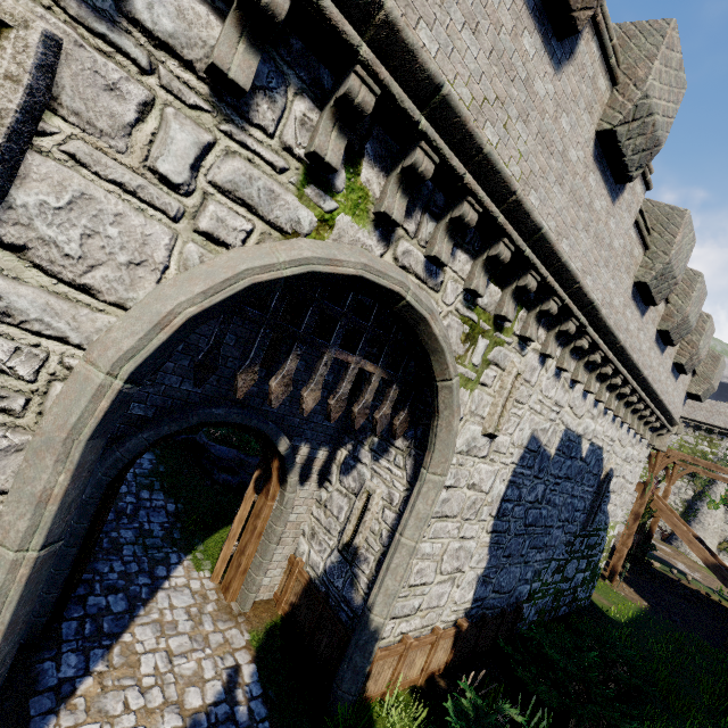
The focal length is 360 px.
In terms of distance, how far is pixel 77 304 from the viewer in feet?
9.28

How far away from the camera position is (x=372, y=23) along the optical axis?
325 centimetres

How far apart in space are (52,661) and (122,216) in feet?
20.5

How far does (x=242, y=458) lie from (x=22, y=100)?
11.5 m

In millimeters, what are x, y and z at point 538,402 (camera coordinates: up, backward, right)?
(-846, -8078, 3875)

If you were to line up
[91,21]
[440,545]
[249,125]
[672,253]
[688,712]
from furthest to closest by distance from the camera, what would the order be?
[688,712] > [672,253] > [440,545] > [249,125] > [91,21]

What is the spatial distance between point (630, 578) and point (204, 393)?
2626 cm

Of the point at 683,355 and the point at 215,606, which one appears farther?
the point at 683,355

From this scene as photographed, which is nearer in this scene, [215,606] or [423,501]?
[423,501]

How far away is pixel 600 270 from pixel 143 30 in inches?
304

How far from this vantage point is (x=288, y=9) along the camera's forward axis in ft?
9.56

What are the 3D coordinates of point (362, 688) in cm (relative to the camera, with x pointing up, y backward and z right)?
(-545, -611, -3)

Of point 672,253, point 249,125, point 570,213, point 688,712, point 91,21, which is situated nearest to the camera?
point 91,21

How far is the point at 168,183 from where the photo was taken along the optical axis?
3.00 meters

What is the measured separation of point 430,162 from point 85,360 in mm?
3933

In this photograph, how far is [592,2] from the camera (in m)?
4.41

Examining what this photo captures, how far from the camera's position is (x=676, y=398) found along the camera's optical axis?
13938 millimetres

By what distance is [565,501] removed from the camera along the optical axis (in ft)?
35.0

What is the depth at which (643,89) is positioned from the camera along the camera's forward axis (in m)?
5.48

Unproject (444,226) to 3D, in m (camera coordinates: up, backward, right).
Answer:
(1.81, -4.81, 1.06)

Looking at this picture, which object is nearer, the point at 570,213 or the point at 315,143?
the point at 315,143

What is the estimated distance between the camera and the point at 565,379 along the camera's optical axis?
8.66m

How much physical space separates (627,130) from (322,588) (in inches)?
380
